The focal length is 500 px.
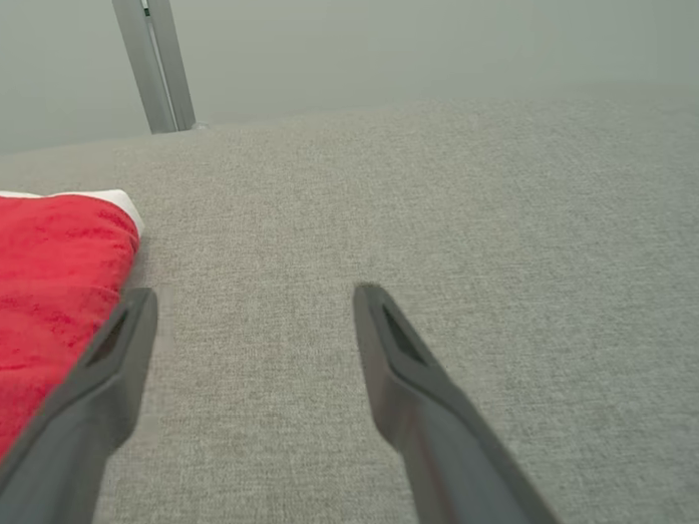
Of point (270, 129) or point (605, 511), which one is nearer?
point (605, 511)

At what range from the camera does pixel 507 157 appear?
33.3cm

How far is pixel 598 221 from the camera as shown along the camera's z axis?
27.9 cm

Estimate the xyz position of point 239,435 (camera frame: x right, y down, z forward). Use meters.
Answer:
(-0.041, 0.065, 0.180)

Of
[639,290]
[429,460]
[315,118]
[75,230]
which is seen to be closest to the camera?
[429,460]

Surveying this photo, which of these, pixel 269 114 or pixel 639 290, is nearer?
pixel 639 290

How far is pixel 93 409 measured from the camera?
71 mm

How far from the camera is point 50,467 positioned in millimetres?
60

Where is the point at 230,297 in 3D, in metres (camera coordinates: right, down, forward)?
(-0.057, 0.017, 0.231)

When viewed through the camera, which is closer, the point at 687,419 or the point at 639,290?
the point at 687,419

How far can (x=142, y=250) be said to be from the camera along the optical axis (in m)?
0.258

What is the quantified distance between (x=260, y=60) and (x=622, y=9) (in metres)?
0.480

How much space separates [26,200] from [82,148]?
194mm

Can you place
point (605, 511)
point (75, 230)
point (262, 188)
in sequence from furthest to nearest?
point (262, 188) > point (75, 230) > point (605, 511)

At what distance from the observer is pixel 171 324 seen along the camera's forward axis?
0.714 ft

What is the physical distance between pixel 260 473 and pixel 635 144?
0.306 m

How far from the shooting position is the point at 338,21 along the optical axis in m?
0.677

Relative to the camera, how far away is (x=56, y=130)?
2.261 feet

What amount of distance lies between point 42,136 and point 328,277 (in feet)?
2.216

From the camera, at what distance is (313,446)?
0.178m

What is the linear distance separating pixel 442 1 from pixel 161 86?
40.0cm

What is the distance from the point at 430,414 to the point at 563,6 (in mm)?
772

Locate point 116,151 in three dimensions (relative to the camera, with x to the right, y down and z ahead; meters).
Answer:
(-0.192, -0.093, 0.383)
